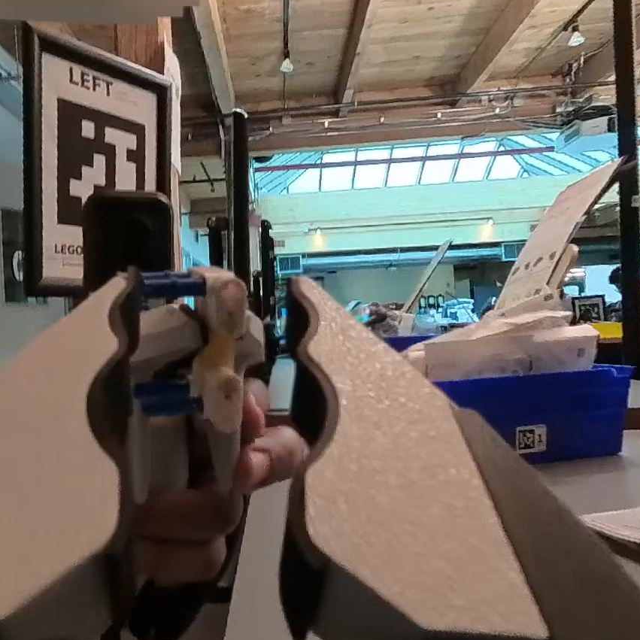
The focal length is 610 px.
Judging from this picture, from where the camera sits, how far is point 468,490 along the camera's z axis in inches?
3.25

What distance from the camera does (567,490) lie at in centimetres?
62.4

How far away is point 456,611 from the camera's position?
6.7cm

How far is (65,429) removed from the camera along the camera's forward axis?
8.2cm

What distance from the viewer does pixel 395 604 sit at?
67 millimetres

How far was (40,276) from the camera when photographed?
664 millimetres

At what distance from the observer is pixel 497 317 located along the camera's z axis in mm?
779

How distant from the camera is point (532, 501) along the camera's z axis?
0.082m

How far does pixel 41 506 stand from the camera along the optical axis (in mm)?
70
